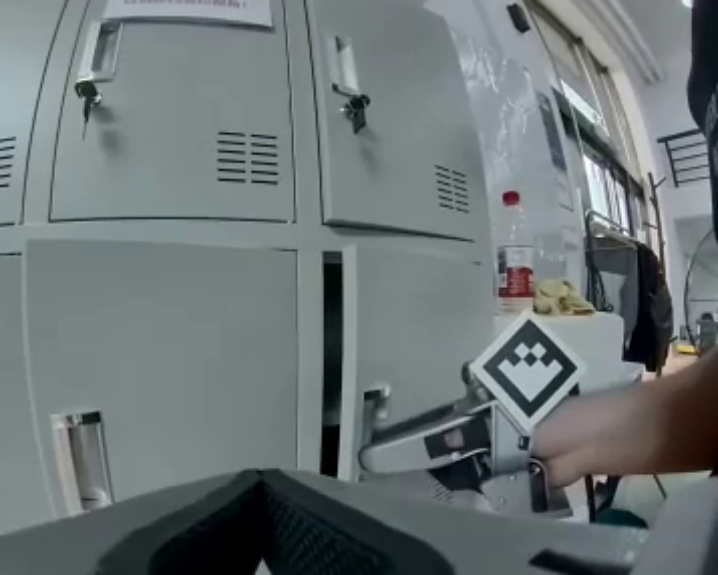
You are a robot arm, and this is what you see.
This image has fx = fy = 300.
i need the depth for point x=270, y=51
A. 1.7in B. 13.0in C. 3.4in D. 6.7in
B
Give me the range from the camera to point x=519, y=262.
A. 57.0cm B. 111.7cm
A
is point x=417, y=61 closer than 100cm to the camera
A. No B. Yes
B
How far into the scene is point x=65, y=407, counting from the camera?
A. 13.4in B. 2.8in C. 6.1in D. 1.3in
C
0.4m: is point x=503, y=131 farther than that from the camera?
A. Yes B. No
A
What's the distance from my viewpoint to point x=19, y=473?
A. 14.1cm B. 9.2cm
A
